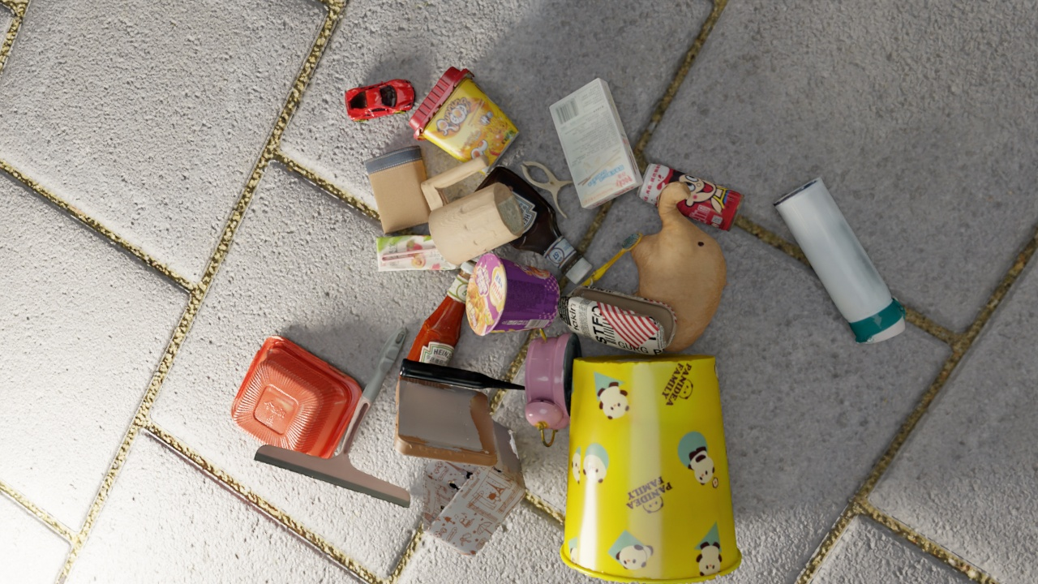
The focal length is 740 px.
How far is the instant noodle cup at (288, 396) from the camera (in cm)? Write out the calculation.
Edges: (245, 376), (347, 427)
True size across the line of sight ≈ 17.4 cm
Size in pixels = √((347 − 245)² + (427 − 376)²) = 114 px
Depth = focal length × true size ÷ size in pixels = 740 × 17.4 ÷ 114 = 112.9 cm
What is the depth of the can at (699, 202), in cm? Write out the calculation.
Edges: (643, 178), (736, 213)
True size across the line of sight ≈ 13.4 cm
Size in pixels = √((736 − 643)² + (213 − 178)²) = 99 px
Depth = focal length × true size ÷ size in pixels = 740 × 13.4 ÷ 99 = 100.2 cm
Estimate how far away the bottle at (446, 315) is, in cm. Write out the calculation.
Edges: (473, 260), (427, 362)
True size across the line of sight ≈ 16.2 cm
Size in pixels = √((473 − 427)² + (362 − 260)²) = 112 px
Depth = focal length × true size ÷ size in pixels = 740 × 16.2 ÷ 112 = 107.0 cm
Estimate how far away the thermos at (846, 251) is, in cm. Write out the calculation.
Edges: (797, 188), (888, 338)
True size across the line of sight ≈ 22.7 cm
Size in pixels = √((888 − 797)² + (338 − 188)²) = 175 px
Depth = focal length × true size ÷ size in pixels = 740 × 22.7 ÷ 175 = 96.0 cm
